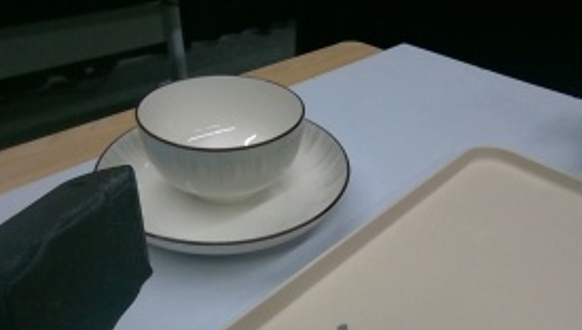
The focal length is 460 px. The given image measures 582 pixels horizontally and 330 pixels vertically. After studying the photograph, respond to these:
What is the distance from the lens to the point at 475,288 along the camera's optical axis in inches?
10.98

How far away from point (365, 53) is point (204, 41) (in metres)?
1.966

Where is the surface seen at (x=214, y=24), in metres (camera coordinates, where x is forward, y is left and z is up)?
(2.497, 0.385, 0.726)

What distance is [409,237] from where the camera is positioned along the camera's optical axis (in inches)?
12.60

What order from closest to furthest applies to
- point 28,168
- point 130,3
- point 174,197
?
point 174,197
point 28,168
point 130,3

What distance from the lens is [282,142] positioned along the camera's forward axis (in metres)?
0.298

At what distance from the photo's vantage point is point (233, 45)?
102.21 inches

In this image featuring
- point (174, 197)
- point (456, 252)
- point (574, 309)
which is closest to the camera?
point (574, 309)

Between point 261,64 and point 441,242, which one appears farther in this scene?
point 261,64

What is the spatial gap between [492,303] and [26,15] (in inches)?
66.73

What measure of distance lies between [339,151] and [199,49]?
2.286 m

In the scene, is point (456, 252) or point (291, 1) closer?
point (456, 252)

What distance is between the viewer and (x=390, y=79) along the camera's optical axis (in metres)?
0.572

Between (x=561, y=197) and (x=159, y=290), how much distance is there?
321mm

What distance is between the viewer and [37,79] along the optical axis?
2.079 metres

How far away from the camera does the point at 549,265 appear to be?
0.296 metres

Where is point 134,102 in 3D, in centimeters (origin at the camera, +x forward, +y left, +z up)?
(201.2, 64.5, 25.6)

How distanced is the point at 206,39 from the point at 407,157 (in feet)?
7.383

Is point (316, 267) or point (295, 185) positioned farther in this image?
point (295, 185)

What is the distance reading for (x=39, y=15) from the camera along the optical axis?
1588mm

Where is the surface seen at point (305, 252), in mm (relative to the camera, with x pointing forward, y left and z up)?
(310, -11, -60)

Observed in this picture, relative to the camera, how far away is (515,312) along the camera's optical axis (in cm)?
26.3

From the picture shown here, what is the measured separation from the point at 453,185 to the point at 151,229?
0.788 feet
